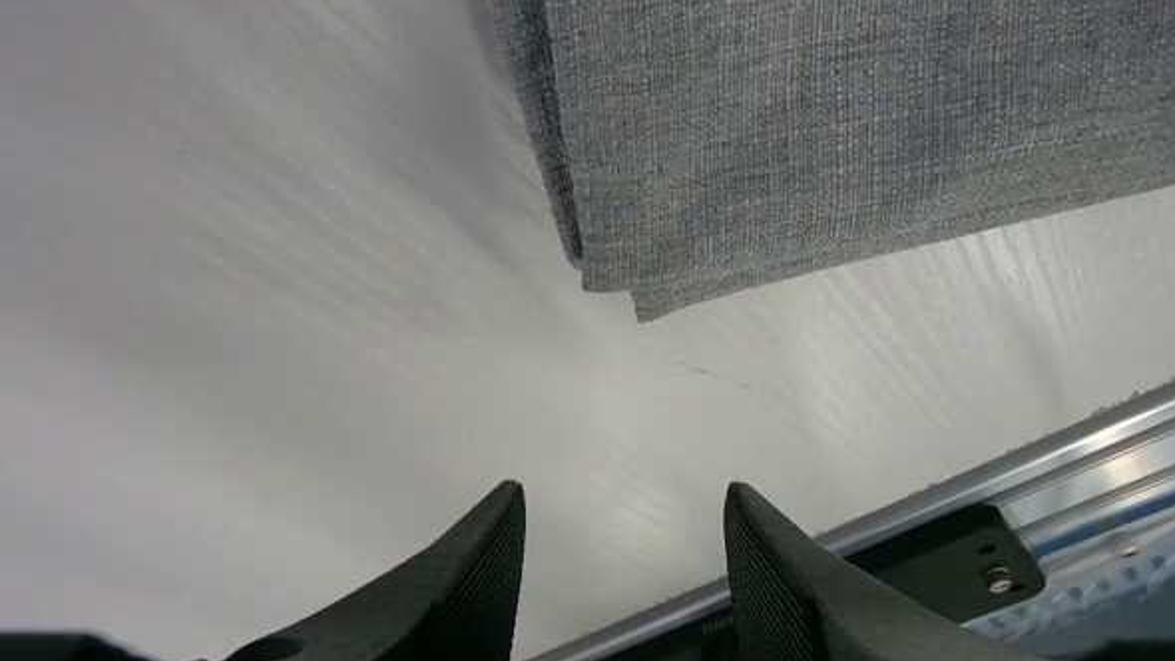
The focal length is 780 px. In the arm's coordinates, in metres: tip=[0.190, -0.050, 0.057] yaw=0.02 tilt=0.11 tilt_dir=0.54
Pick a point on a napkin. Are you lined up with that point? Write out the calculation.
Napkin: at (897, 98)
Where the gripper would land: (602, 326)
Offset right in the picture: about 0.054 m
Offset up in the picture: about 0.056 m
Picture right, in the arm's axes = (cos(yaw), sin(yaw)) = (cos(0.02), sin(0.02)) = (1.000, 0.020)
Picture up, in the arm's axes = (-sin(yaw), cos(yaw)) = (-0.020, 1.000)
Move = offset right * picture right + offset up * picture up = 0.054 * (1.000, 0.020) + 0.056 * (-0.020, 1.000) = (0.053, 0.057) m
Goal = tip + move = (0.190, -0.050) + (0.053, 0.057) = (0.243, 0.007) m
Length of the move = sqrt(0.053^2 + 0.057^2) = 0.078 m
Lined up (within 0.02 m)? 0.078 >= 0.02, so no
